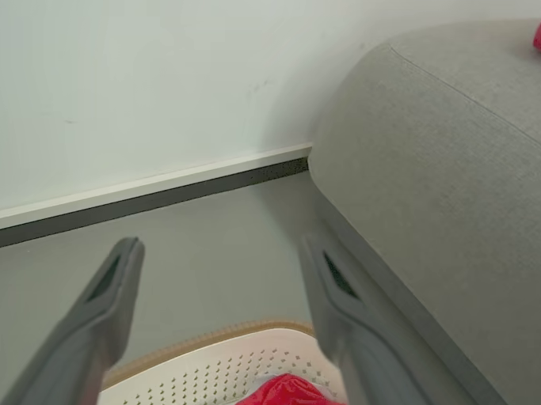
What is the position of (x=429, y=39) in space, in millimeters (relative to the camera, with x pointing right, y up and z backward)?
(193, 200, -512)

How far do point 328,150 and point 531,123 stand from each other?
0.248 meters

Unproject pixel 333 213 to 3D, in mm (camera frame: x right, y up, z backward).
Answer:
(96, -17, -632)

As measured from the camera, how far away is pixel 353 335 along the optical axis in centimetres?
7.8

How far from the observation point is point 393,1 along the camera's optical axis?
66.1 cm

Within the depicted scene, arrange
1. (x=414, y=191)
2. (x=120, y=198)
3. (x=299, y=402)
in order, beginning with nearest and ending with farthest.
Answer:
(x=299, y=402) < (x=414, y=191) < (x=120, y=198)

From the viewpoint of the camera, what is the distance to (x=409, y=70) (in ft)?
1.609

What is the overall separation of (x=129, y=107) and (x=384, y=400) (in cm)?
53.7

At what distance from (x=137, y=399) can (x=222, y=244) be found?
0.322 m

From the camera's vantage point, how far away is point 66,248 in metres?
0.576

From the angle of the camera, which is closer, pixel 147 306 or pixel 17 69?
pixel 17 69

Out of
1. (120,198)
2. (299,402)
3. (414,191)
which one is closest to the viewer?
(299,402)

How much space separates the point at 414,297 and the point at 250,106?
1.237 ft

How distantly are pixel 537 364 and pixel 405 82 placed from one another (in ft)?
1.077

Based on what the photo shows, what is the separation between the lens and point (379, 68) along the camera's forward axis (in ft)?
1.701

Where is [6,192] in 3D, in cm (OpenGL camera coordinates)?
(-37.8, 1.5, -50.5)

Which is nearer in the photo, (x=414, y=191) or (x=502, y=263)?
(x=502, y=263)

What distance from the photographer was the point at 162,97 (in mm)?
547

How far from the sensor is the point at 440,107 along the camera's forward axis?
45.7 centimetres

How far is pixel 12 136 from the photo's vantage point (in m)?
0.459

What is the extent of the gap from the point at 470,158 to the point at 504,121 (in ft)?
0.152

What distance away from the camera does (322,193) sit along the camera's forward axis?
2.057 ft

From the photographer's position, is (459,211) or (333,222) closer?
(459,211)
